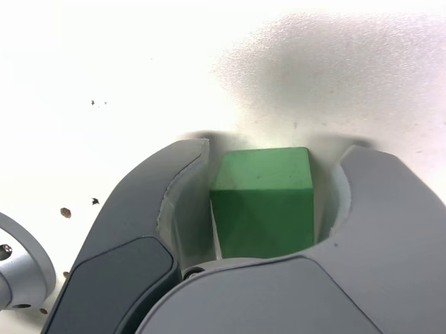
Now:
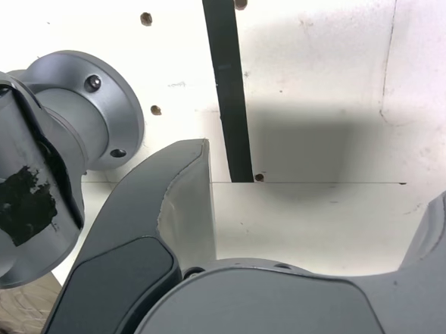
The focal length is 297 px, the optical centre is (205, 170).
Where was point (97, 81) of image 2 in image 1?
[8, 250]
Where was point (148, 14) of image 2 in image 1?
[68, 210]
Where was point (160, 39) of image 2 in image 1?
[77, 230]
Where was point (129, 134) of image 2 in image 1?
[36, 293]
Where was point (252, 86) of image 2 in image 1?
hidden
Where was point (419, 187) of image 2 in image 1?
out of view
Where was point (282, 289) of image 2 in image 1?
on the gripper
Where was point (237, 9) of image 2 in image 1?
hidden
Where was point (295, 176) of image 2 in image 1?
out of view
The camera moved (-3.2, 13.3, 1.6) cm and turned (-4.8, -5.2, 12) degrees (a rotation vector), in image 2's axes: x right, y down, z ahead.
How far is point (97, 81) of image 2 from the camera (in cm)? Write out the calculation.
In image 1: (8, 250)
Lens distortion: small
With the camera's turn undone = (8, 250) rotated by (4.8, 5.2, -12) degrees = (65, 254)
Disparity in y = 254 - 81 = 173 px
Pixels from centre = 254 - 170 = 84 px
Depth = (focal length * move down - pixels from centre * move ahead) / disparity = (297 * 13.3 - 84 * 1.6) / 173 = (3950.1 - 134.4) / 173 = 3815.7 / 173 = 22.1 cm
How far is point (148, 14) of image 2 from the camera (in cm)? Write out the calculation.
In image 1: (68, 210)
Lens distortion: small
With the camera's turn undone = (68, 210) rotated by (4.8, 5.2, -12) degrees = (109, 208)
Disparity in y = 208 - 14 = 194 px
Pixels from centre = 208 - 170 = 38 px
Depth = (focal length * move down - pixels from centre * move ahead) / disparity = (297 * 13.3 - 38 * 1.6) / 194 = (3950.1 - 60.8) / 194 = 3889.3 / 194 = 20.0 cm
